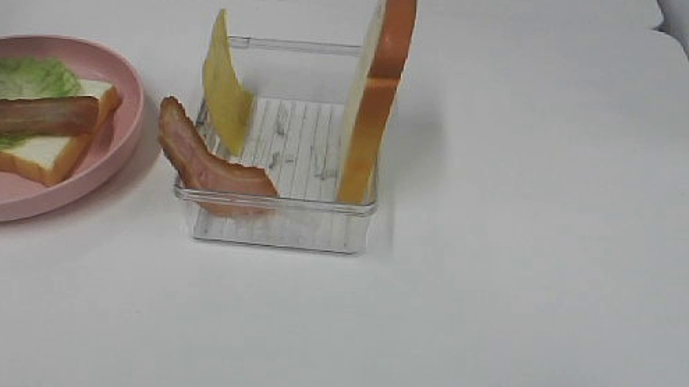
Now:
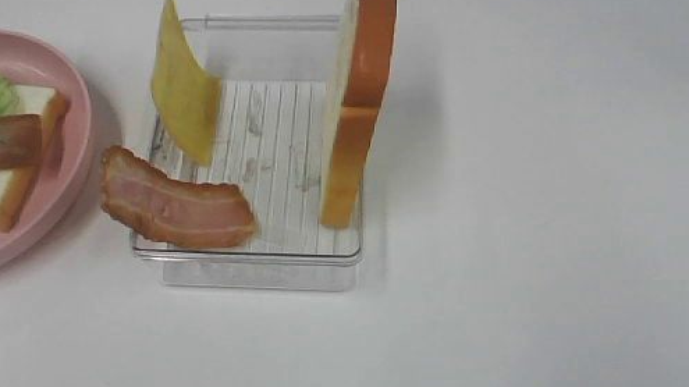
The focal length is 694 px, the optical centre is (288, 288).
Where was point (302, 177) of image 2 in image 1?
[321, 169]
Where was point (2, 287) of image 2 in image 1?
[46, 231]
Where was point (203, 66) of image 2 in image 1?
[240, 82]
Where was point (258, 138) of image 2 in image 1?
[284, 138]
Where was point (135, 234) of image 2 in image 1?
[178, 180]
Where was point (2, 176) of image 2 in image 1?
[59, 141]
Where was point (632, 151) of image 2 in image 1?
[605, 173]
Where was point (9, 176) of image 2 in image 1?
[65, 141]
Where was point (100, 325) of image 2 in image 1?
[133, 265]
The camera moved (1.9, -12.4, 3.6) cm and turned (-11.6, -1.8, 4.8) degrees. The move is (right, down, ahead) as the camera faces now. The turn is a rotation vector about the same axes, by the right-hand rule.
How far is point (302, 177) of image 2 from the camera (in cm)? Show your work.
In image 1: (321, 169)
Lens distortion: small
With the camera's turn undone = (321, 169) rotated by (11.6, 1.8, -4.8) degrees = (329, 13)
Shift in y = 13 - 177 = -164 px
Pixels from centre = 13 - 288 = -275 px
Depth = (focal length * move down - pixels from centre * move ahead) / shift = (694 * (-12.4) - (-275) * 3.6) / (-164) = (-8605.6 - (-990)) / (-164) = -7615.6 / (-164) = 46.4 cm
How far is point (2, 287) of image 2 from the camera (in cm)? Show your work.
In image 1: (46, 231)
Lens distortion: small
With the camera's turn undone = (46, 231) rotated by (11.6, 1.8, -4.8) degrees = (52, 107)
Shift in y = 107 - 287 = -180 px
Pixels from centre = 107 - 288 = -181 px
Depth = (focal length * move down - pixels from centre * move ahead) / shift = (694 * (-12.4) - (-181) * 3.6) / (-180) = (-8605.6 - (-651.6)) / (-180) = -7954 / (-180) = 44.2 cm
